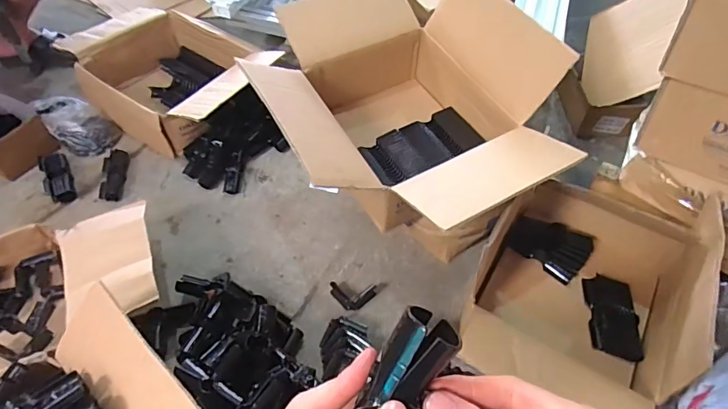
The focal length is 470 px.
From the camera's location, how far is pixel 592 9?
135.7 centimetres

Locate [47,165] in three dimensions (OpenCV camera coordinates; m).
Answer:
(-0.703, -0.087, 1.033)

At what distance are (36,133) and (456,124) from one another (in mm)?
921

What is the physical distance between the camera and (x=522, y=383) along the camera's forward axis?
0.827 feet

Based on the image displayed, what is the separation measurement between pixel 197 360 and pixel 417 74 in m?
0.70

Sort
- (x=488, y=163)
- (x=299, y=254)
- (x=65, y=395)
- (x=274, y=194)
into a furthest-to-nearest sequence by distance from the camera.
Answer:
(x=274, y=194) → (x=299, y=254) → (x=488, y=163) → (x=65, y=395)

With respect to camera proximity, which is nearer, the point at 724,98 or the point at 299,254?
the point at 724,98

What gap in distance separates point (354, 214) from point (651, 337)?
57.4cm

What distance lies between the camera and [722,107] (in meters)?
0.62

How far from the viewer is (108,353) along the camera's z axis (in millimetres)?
612

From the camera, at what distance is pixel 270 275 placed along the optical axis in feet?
2.93

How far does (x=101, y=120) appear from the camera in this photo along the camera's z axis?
3.727 feet

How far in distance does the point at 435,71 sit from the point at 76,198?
81.3 cm

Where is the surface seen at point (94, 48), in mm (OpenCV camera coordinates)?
(-651, -377, 1127)

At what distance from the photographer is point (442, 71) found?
3.034ft

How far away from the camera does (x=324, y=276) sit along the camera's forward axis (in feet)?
2.99

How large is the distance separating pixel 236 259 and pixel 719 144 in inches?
31.97

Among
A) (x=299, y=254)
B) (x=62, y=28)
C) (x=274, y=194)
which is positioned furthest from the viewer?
(x=62, y=28)

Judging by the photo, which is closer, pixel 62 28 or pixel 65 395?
pixel 65 395

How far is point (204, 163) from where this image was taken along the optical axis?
1035 mm

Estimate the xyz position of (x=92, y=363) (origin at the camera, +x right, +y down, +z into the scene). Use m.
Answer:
(-0.360, 0.211, 0.620)

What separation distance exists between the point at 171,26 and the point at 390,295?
37.13 inches

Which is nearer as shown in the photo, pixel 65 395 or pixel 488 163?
pixel 65 395
